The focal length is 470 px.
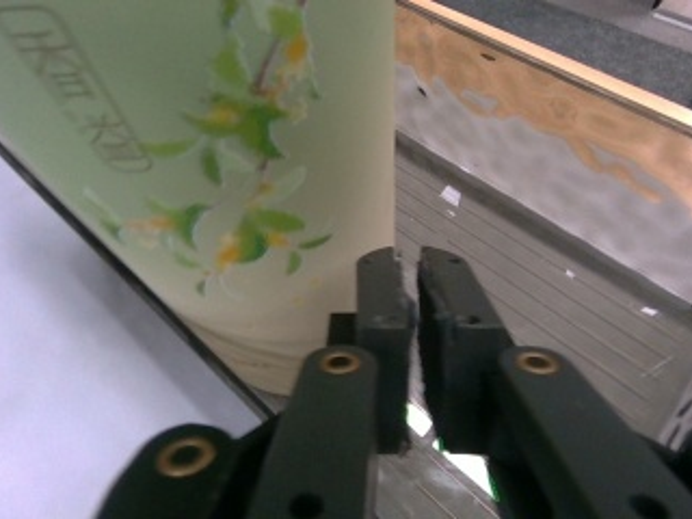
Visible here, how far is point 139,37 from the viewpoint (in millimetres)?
65

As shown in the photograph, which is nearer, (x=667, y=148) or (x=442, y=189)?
(x=667, y=148)

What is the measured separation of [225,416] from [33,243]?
142 millimetres

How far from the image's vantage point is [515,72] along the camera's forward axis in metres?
0.176

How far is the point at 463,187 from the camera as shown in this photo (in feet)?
0.764

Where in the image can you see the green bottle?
[202, 152]

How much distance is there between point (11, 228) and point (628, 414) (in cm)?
30.1

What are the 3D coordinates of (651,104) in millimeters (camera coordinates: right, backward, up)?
(103, -152, 52)

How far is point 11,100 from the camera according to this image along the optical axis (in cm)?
8.1

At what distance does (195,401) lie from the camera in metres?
0.194

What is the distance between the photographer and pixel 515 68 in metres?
0.174

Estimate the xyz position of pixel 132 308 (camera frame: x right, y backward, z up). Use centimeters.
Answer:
(-9.7, -21.9, -2.2)

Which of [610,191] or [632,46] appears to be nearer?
[610,191]

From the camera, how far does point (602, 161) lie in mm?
176

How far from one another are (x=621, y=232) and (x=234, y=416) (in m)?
0.177

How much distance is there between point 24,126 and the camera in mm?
86

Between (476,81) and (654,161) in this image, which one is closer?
(654,161)

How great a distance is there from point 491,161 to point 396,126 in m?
0.061
